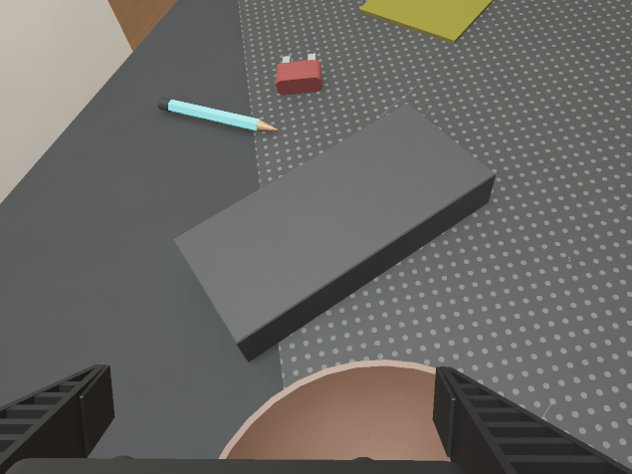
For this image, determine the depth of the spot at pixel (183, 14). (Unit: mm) Looks like 507 mm.
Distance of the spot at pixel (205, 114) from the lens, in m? I'd estimate 0.404 m.
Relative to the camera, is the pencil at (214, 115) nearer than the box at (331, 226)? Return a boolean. False
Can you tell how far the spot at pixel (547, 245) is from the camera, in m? 0.312 m.
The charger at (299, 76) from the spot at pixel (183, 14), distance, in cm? Around 18.4 cm.
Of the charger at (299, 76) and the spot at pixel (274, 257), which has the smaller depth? The spot at pixel (274, 257) is closer.
